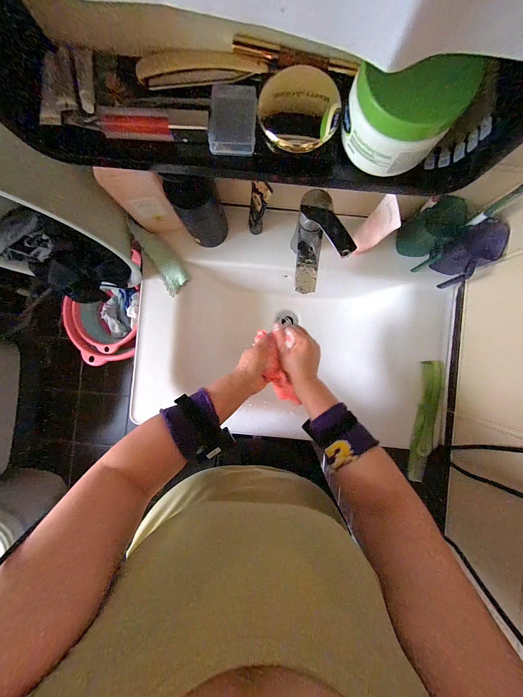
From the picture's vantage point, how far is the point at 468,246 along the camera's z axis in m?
0.429

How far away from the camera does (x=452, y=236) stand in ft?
1.446

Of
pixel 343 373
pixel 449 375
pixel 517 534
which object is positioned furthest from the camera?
pixel 343 373

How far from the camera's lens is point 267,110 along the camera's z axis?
22.3 centimetres

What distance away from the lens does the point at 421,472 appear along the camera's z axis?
0.521 metres

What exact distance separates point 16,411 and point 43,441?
254 mm

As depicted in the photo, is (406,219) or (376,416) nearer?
(406,219)

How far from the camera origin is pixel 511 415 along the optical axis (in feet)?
1.271

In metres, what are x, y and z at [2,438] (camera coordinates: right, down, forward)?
(-1.399, 0.488, 1.260)

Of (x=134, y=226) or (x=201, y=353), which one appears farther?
(x=201, y=353)

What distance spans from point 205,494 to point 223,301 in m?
0.437

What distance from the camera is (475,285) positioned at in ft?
1.557

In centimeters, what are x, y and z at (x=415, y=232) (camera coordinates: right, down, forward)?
(31.6, -23.8, 47.8)

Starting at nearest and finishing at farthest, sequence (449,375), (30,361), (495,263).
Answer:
(495,263) → (449,375) → (30,361)

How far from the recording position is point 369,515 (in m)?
0.296

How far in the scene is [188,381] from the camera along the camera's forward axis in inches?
23.38

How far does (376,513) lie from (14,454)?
6.194ft

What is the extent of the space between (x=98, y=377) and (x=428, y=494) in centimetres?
184.7

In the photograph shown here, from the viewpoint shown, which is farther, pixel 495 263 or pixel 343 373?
pixel 343 373

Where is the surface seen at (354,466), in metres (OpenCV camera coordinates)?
(0.134, 0.171, 0.339)

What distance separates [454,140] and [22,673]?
1.756 feet

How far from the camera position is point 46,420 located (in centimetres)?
143.9

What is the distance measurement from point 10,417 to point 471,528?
1.975 metres
